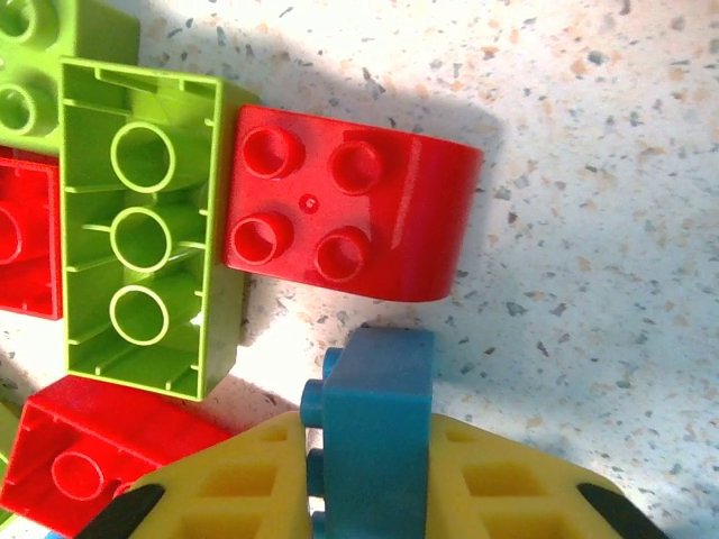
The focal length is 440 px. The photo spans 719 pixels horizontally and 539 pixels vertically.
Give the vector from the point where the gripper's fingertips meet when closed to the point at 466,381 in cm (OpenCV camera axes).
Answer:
(2.4, -0.8, 1.5)

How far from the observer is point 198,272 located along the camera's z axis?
0.102 meters

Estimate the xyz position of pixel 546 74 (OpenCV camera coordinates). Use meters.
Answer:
(0.038, -0.041, 0.090)

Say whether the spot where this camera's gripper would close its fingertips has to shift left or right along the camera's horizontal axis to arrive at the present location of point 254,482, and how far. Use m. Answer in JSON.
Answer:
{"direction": "left", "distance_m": 0.018}

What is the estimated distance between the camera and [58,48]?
3.20 inches

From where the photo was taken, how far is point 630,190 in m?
0.093

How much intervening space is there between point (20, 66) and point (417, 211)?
80 millimetres

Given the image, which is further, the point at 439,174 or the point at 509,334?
the point at 509,334

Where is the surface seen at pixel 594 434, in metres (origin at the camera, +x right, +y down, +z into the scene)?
(0.057, 0.039, 0.107)

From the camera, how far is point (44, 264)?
0.098m

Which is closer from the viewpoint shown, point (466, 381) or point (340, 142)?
point (340, 142)

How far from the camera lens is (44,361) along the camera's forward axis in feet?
0.398

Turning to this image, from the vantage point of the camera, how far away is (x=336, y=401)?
76mm

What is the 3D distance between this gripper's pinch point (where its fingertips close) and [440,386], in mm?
25

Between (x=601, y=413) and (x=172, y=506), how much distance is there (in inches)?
3.77

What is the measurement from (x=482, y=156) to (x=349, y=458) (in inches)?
2.57

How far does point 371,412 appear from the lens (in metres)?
0.075

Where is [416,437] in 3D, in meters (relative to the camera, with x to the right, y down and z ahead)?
(0.009, 0.028, 0.075)

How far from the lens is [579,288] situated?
99 mm

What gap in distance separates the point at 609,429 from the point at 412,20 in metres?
0.104

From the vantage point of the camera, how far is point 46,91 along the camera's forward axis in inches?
3.28

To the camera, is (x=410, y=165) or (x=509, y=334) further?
(x=509, y=334)

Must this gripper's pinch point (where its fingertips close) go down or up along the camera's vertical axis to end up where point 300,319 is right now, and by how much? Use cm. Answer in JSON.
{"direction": "up", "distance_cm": 2.3}

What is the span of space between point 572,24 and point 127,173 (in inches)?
3.64

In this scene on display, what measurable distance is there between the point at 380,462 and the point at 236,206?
5.4 cm
